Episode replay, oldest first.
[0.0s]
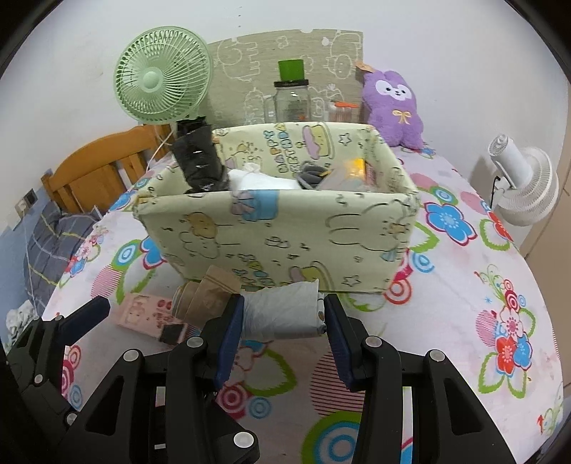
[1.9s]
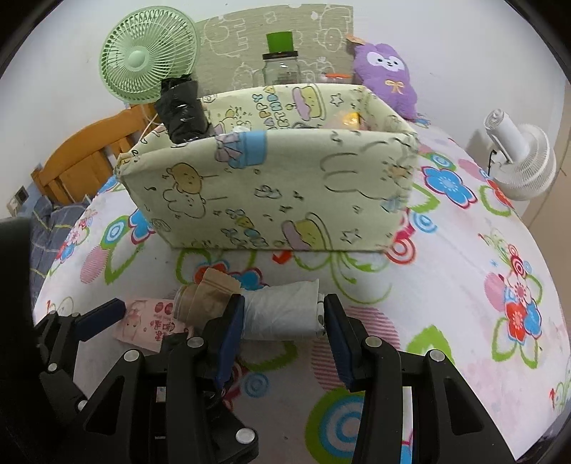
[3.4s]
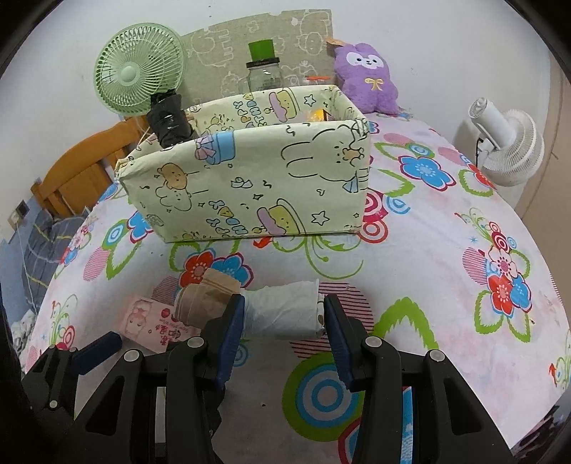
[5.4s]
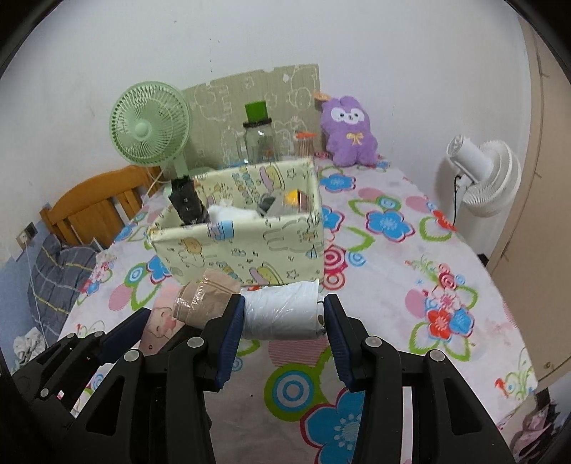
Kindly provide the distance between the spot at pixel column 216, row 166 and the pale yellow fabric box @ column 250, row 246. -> They're about 54.7 cm apart.
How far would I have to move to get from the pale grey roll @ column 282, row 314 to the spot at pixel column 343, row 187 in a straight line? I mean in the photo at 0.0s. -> ~10.3 cm
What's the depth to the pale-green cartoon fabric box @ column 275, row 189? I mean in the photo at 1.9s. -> Around 12.4 cm.
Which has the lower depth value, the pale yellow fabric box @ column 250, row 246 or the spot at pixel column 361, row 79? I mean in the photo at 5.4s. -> Looks like the pale yellow fabric box @ column 250, row 246.
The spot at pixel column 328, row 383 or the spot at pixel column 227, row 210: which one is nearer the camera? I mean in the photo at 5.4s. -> I'd say the spot at pixel column 328, row 383.
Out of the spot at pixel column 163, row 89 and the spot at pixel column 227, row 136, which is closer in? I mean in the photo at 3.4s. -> Looks like the spot at pixel column 227, row 136.
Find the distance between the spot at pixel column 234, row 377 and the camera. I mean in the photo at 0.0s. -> 13.6 cm.
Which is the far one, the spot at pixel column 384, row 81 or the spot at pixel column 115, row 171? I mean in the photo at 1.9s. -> That's the spot at pixel column 384, row 81.
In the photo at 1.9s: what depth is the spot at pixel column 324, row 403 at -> It's 10.1 cm away.
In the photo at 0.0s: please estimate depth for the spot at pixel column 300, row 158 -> Roughly 24.1 cm from the viewpoint.
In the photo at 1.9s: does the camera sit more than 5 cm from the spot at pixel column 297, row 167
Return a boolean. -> True
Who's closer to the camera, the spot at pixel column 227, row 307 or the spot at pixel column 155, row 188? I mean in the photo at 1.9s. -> Looks like the spot at pixel column 227, row 307.
